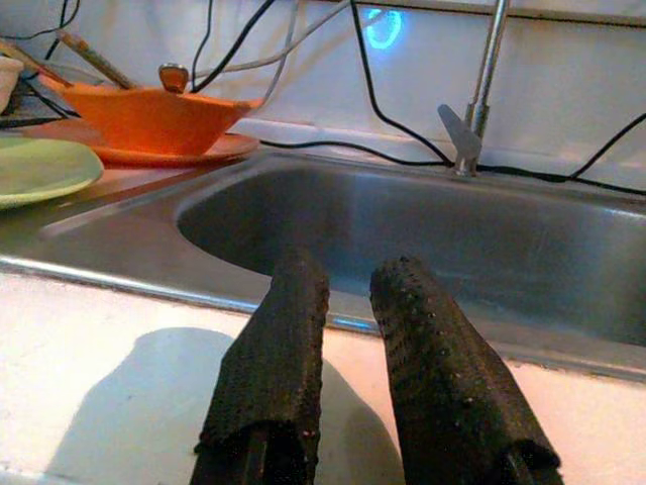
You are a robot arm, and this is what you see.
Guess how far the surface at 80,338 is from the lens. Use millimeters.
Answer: 111
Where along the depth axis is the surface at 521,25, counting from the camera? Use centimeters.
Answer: 49.2
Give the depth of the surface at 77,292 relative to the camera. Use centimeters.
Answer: 13.3
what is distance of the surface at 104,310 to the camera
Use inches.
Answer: 4.9
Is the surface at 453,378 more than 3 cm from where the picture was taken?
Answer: yes
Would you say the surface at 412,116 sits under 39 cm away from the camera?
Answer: no
